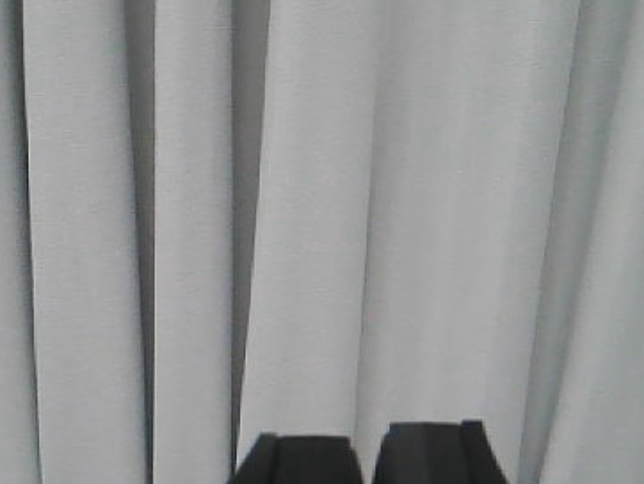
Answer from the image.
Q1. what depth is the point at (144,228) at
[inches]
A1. 25.0 inches.

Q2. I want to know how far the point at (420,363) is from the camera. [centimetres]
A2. 67.5 centimetres.

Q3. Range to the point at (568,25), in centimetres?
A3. 59.8 centimetres.

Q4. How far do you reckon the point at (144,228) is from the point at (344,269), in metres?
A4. 0.145 metres.

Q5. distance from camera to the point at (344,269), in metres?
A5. 0.640 metres.

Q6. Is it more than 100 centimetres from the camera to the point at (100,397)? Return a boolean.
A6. False

